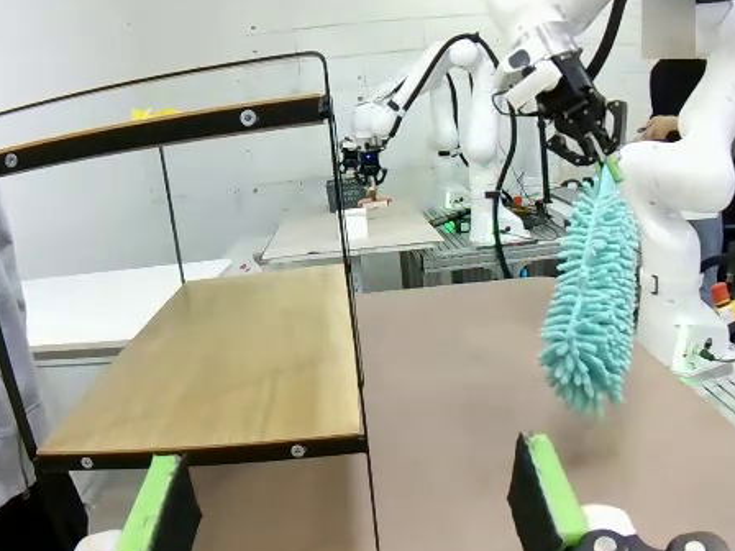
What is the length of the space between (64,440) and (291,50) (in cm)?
334.8

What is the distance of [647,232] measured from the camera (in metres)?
0.950

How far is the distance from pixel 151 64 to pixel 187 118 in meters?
3.445

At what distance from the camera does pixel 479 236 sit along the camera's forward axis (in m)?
2.134

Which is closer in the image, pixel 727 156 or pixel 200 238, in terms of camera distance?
pixel 727 156

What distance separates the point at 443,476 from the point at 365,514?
8.7 cm

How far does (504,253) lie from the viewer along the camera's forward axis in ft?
6.871

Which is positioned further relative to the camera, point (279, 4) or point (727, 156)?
point (279, 4)

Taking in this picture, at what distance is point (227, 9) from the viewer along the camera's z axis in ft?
10.622

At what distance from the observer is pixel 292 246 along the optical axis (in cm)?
201.2

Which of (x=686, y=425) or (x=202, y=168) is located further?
(x=202, y=168)

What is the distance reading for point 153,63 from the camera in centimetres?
326.6

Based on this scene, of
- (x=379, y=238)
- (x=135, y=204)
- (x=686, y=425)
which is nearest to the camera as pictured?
(x=686, y=425)

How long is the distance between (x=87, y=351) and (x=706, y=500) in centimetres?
99.1

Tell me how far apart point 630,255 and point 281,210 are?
3073mm

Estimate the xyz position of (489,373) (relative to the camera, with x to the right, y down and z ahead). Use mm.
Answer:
(158, 124, 746)

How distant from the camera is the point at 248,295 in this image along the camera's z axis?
0.603 m

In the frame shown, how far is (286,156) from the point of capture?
3484mm

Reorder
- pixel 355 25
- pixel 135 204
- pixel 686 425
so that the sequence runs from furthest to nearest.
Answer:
pixel 355 25
pixel 135 204
pixel 686 425

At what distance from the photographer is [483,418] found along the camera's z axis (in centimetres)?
63.7

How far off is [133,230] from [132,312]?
6.609 ft

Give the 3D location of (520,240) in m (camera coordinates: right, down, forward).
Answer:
(0.558, -0.127, 2.116)

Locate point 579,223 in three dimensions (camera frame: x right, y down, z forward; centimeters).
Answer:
(23.9, -5.8, 64.1)
